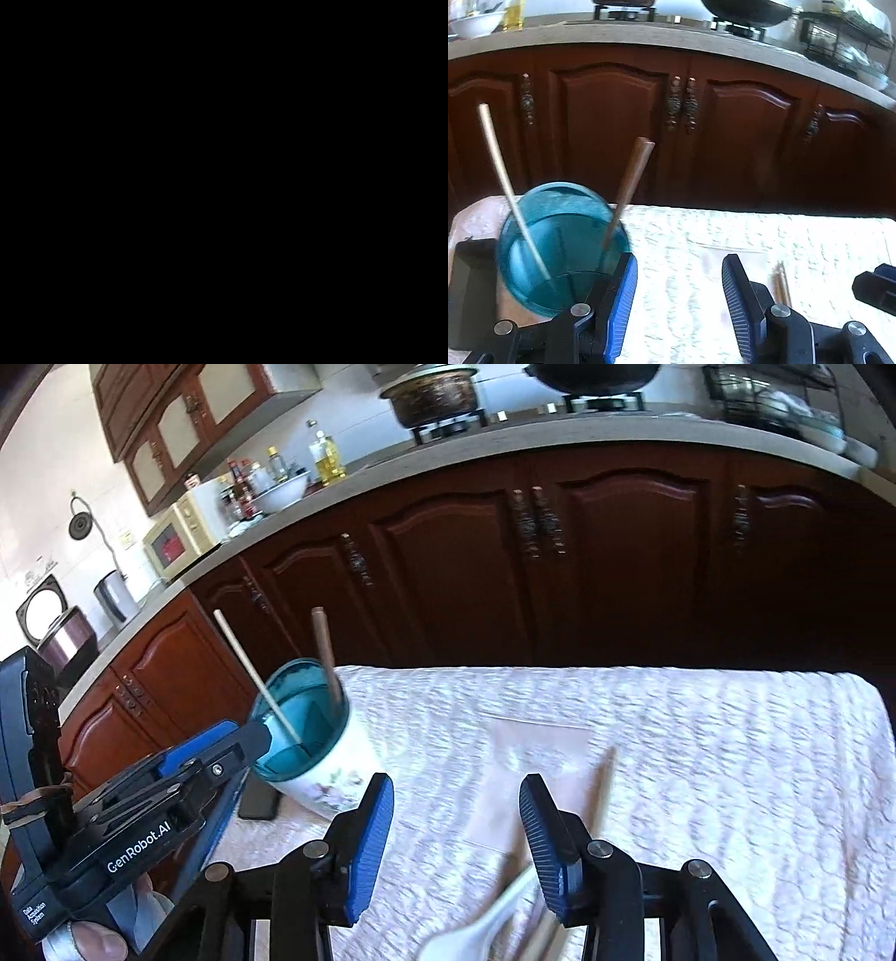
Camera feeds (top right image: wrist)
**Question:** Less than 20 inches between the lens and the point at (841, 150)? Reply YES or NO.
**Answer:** NO

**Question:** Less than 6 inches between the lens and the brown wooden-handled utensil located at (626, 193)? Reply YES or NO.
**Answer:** NO

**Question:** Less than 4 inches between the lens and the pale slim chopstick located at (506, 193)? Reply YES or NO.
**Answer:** NO

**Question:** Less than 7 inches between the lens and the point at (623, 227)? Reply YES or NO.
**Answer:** NO

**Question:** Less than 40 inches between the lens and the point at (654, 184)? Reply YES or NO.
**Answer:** YES

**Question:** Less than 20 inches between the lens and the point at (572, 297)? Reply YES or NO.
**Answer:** YES

